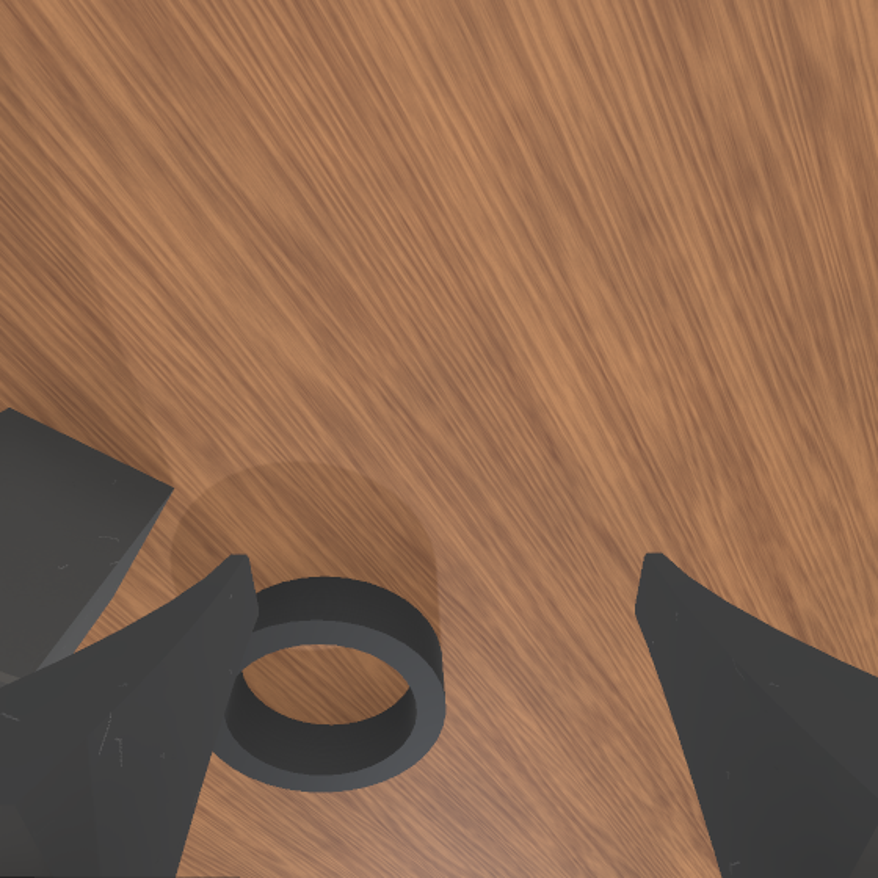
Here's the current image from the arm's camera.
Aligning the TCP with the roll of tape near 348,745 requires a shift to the left.
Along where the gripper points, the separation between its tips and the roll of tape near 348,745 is 0.076 metres.
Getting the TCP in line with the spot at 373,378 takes 0.024 metres to the left and 0.014 metres up.
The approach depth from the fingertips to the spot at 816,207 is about 0.095 metres.
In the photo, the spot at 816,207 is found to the right of the gripper.
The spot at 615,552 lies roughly 0.132 metres from the fingertips.
